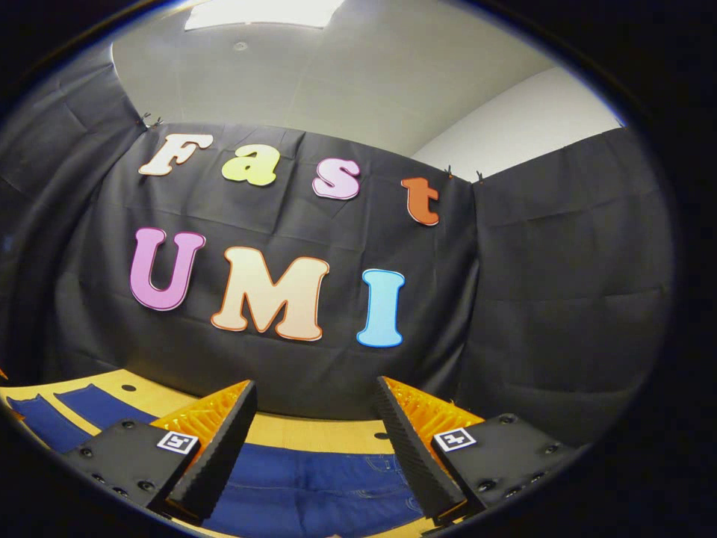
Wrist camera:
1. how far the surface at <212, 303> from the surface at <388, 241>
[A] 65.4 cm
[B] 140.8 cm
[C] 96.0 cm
[A] 65.4 cm
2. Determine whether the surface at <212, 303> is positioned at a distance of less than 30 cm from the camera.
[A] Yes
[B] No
[B] No
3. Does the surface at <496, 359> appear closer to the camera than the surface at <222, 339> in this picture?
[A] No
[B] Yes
[A] No
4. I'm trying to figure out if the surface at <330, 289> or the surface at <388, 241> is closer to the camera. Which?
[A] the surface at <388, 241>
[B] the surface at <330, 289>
[B] the surface at <330, 289>
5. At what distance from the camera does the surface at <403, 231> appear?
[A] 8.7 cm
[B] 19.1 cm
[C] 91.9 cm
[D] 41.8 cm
[C] 91.9 cm
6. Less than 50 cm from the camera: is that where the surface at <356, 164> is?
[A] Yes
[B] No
[B] No
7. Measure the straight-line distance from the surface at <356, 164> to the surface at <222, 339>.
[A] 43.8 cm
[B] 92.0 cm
[B] 92.0 cm
